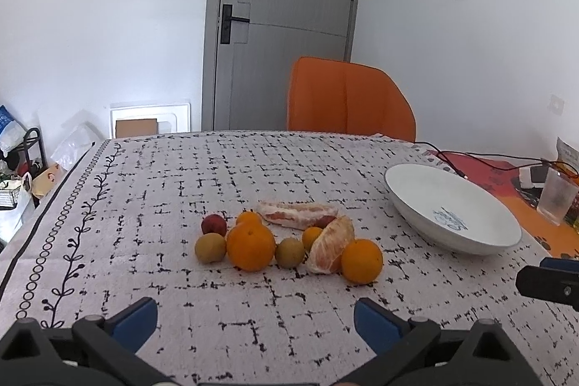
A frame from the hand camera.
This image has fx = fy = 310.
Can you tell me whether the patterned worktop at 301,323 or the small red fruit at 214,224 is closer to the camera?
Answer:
patterned worktop
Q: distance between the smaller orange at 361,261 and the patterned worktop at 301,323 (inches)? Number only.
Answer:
2.8
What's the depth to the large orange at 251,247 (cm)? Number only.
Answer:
24.4
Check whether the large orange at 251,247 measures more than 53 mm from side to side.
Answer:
no
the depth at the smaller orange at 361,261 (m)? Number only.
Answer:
0.239
